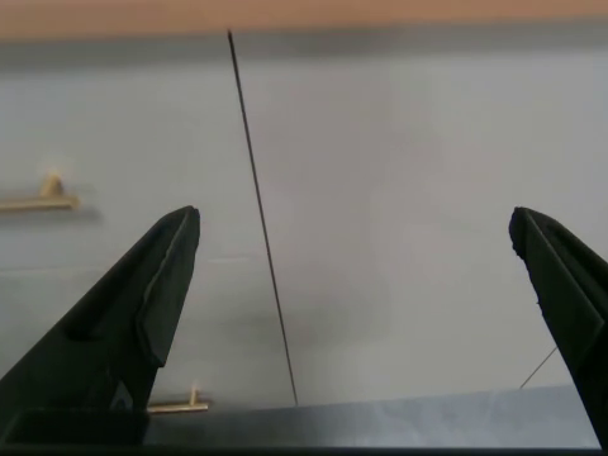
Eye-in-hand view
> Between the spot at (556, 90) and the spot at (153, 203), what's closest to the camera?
the spot at (556, 90)
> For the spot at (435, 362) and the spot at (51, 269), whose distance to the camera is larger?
the spot at (435, 362)
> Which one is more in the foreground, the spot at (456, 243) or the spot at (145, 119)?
the spot at (145, 119)
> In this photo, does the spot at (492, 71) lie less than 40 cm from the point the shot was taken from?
yes
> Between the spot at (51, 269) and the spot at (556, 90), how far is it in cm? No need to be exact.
52 cm
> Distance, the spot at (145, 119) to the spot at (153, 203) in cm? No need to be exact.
10 cm
